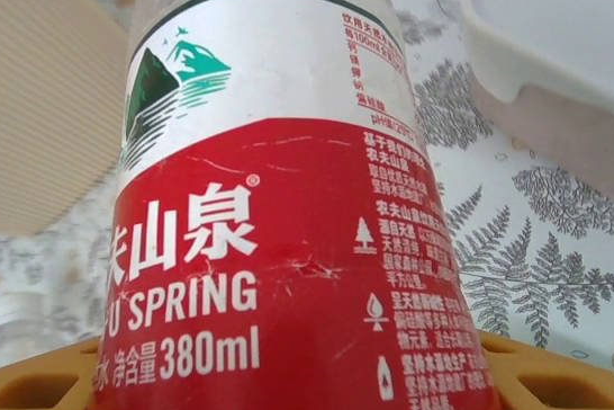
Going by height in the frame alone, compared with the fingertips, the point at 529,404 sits lower.
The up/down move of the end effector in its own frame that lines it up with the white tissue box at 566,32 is 49 mm up.
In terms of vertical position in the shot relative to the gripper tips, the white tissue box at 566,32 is further up.
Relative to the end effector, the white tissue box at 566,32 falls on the right.
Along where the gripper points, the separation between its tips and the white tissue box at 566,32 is 121 mm.
